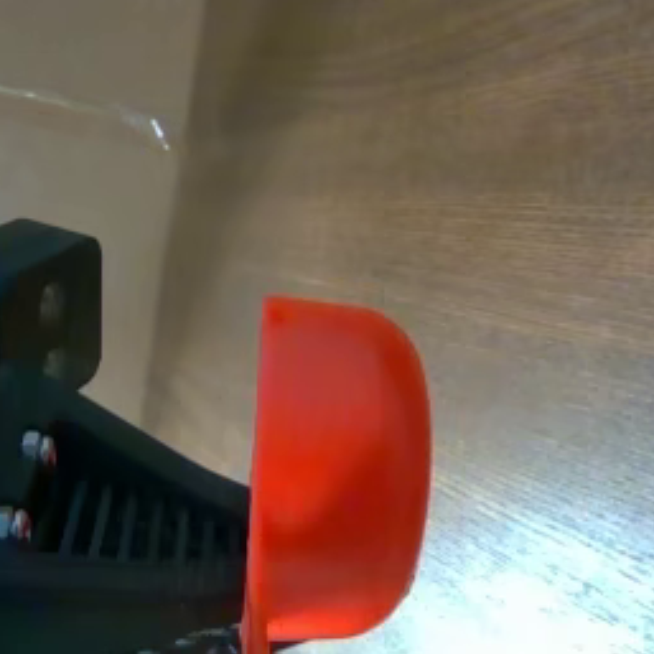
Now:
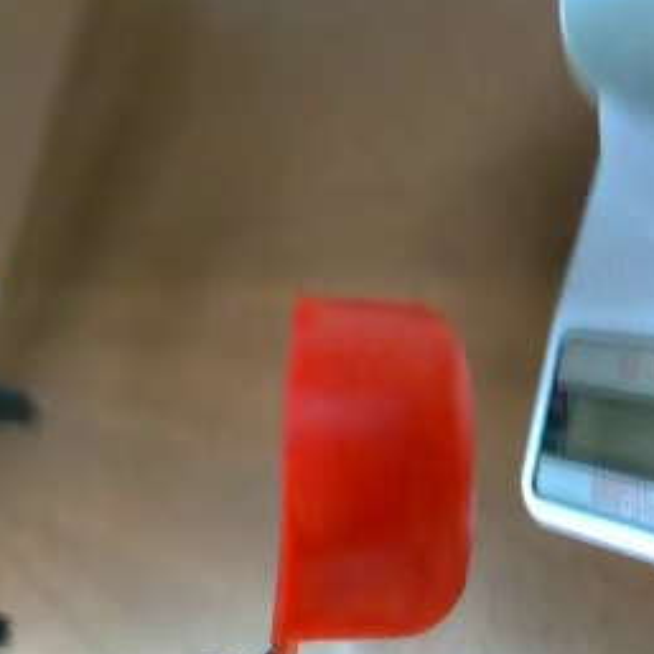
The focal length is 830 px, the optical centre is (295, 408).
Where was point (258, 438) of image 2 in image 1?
[525, 297]
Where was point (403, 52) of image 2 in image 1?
out of view
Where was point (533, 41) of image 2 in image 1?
out of view
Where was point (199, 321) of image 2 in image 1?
[423, 142]
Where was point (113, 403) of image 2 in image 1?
[317, 262]
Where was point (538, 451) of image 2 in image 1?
out of view
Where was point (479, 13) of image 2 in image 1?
out of view
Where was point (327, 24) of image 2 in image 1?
out of view
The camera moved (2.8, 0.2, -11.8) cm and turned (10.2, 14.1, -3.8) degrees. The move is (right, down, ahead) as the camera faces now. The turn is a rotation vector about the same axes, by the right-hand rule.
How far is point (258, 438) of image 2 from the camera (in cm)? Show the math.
Same point in image 1: (525, 297)
Lens distortion: small
Corrected for the turn = (525, 297) rotated by (-10.2, -14.1, 3.8) degrees = (316, 456)
Disparity in x = 316 - 258 = 58 px
Pixels from centre = 316 - 295 = 21 px
Depth = (focal length × move right - pixels from centre × move ahead) / disparity = (830 × 2.8 - 21 × (-11.8)) / 58 = (2324 - (-247.8)) / 58 = 2571.8 / 58 = 44.3 cm
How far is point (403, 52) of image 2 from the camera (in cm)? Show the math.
Same point in image 1: out of view, so can't triangulate
Estimated depth ≈ 42.0 cm
